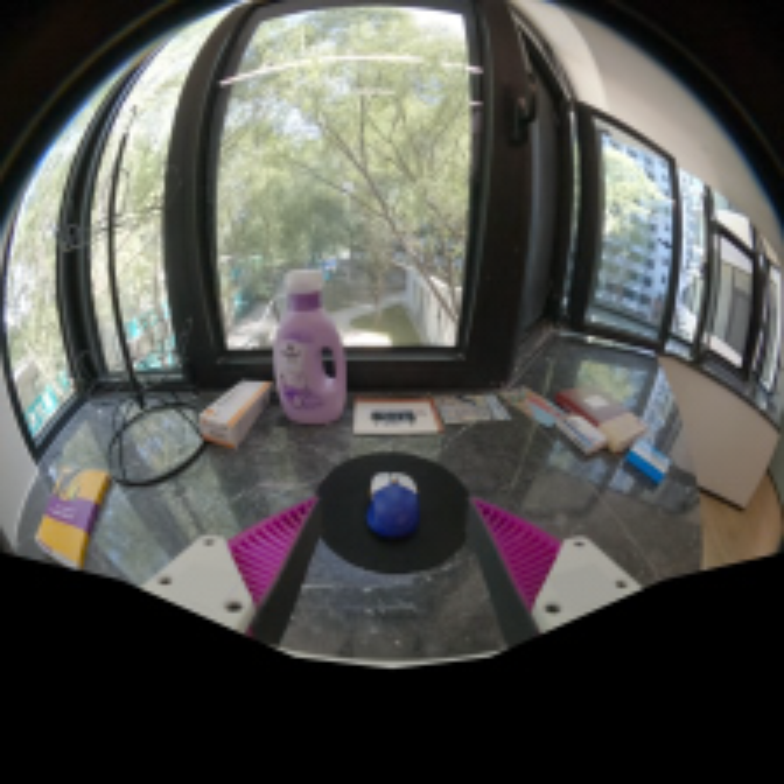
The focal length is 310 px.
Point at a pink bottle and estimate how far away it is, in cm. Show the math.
Position in the image: (309, 397)
Edges: (274, 346), (341, 346)
Apparent span = 341 − 274 = 67 px
True span ≈ 11.4 cm
Distance = focal length × true span / apparent span = 310 × 11.4 / 67 = 52.7 cm
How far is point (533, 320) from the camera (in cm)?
106.6
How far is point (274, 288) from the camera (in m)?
0.586
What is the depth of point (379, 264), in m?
0.590
